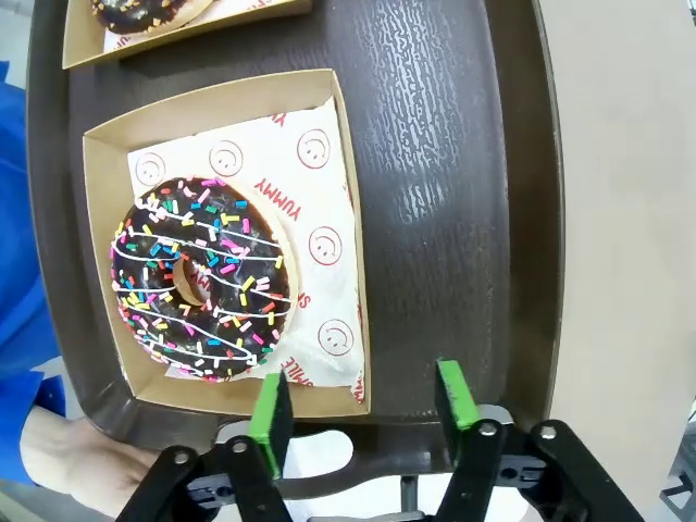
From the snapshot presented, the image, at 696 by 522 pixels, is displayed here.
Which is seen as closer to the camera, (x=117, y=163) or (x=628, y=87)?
(x=117, y=163)

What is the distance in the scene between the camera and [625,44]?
0.29 m

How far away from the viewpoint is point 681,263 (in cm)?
32.9

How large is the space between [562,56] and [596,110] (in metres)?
0.06

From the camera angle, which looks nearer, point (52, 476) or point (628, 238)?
point (52, 476)

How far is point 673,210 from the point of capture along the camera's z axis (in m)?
0.32

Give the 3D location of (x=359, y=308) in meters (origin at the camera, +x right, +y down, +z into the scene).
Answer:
(0.006, 0.022, 0.202)

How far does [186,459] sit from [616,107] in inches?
17.44

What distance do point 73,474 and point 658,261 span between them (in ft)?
1.84

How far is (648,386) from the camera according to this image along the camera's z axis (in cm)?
36.2

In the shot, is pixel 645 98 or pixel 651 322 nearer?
pixel 645 98

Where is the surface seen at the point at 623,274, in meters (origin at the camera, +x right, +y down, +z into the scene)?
(0.292, 0.009, 0.345)

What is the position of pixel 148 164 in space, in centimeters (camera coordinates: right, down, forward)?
(-11.4, -5.8, 20.2)

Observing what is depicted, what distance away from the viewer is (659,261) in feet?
1.10

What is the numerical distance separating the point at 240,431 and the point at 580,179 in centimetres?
37.2

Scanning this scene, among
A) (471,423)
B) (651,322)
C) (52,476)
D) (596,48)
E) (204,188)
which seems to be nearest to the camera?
(471,423)

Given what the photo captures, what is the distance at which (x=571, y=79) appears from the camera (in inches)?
12.44

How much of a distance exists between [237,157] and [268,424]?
13.4 centimetres

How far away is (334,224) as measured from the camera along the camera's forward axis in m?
0.19

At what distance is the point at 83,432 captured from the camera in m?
0.22

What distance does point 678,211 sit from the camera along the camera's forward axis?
0.32 meters

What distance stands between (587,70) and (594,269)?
0.20 metres

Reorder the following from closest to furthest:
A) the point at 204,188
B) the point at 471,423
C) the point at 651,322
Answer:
the point at 471,423, the point at 204,188, the point at 651,322
